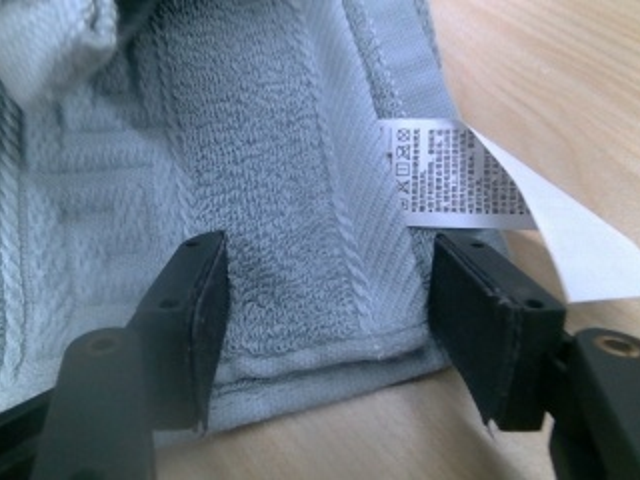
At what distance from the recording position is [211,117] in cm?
11.1

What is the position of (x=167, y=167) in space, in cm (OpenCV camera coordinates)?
(-3.9, -1.9, 10.8)

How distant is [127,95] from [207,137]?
3.6 centimetres

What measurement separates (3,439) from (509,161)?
112 millimetres

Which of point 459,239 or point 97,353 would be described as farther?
point 459,239

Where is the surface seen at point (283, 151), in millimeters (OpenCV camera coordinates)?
(-9, -22, 109)

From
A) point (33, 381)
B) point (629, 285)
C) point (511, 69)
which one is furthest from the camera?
point (511, 69)

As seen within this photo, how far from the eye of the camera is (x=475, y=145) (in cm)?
10.9

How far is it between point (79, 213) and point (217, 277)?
4.4cm

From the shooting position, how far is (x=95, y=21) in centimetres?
10.3

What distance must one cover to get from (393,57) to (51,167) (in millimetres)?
104

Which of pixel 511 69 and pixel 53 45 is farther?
pixel 511 69

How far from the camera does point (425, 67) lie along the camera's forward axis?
14.0 cm

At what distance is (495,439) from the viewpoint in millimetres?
109

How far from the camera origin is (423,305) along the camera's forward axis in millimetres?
96

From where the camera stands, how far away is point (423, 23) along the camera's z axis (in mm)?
145

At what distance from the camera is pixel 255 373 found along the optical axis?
90mm

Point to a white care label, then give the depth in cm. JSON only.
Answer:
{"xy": [489, 195], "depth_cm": 10.6}
